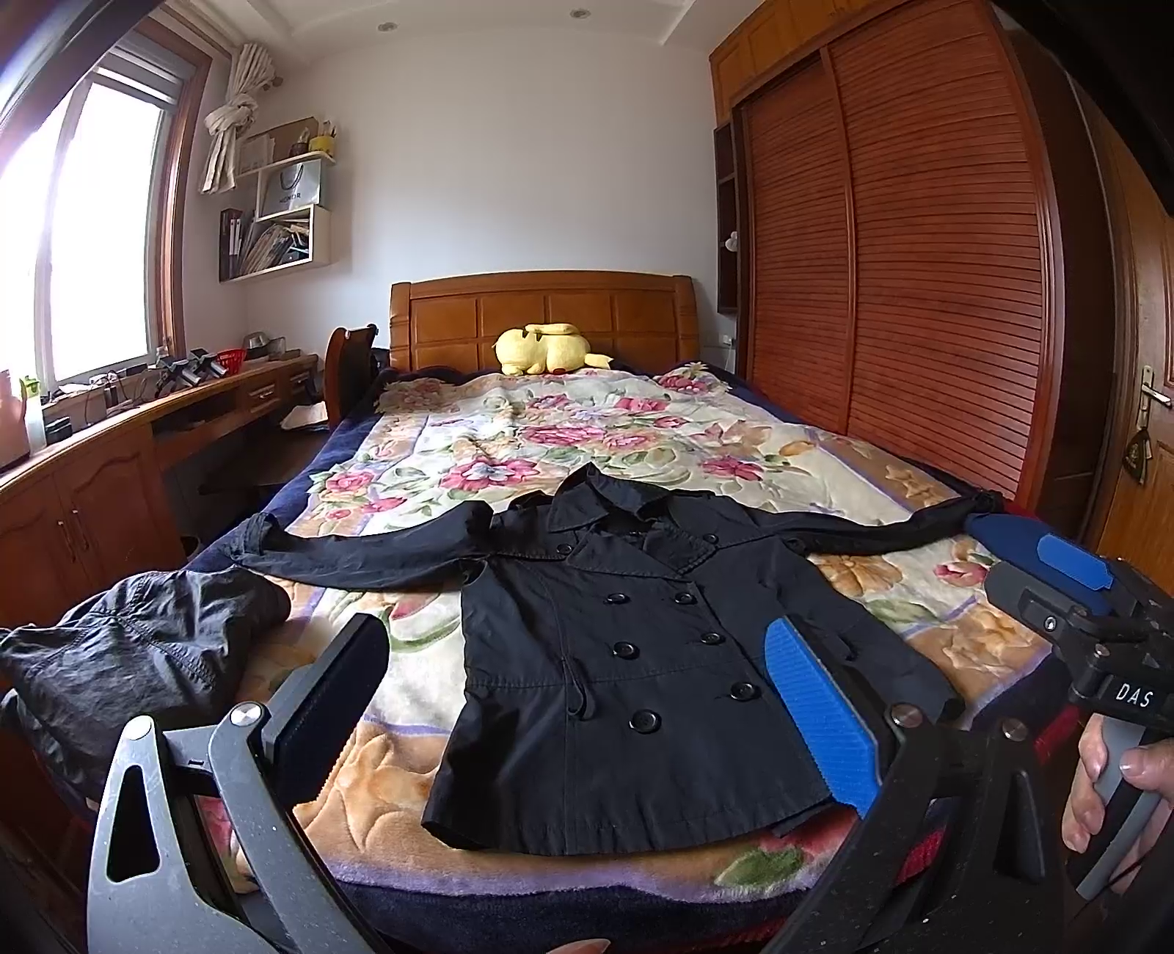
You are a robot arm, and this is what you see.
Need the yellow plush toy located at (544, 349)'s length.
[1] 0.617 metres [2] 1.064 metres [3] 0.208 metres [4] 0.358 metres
[4]
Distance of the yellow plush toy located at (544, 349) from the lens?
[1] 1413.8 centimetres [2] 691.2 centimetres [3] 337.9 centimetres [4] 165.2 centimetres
[4]
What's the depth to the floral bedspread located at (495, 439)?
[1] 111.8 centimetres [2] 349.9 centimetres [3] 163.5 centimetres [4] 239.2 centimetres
[1]
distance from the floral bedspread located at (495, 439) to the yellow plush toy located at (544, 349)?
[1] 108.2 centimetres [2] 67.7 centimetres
[2]
